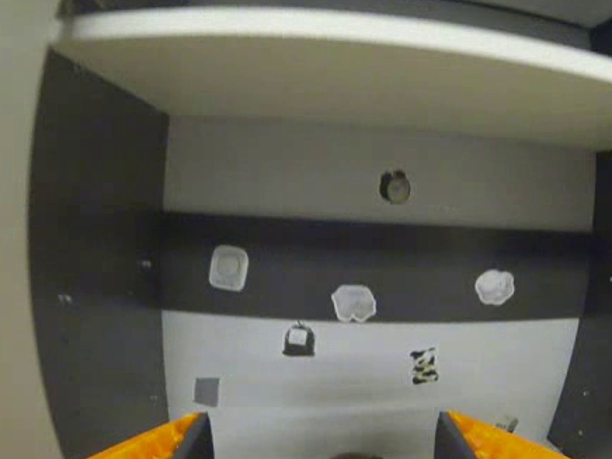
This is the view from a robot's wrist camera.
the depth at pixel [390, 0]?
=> 42.7 centimeters
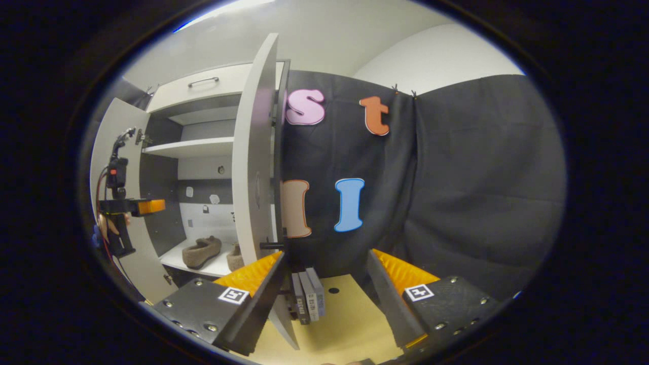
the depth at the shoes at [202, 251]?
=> 41.3 centimeters
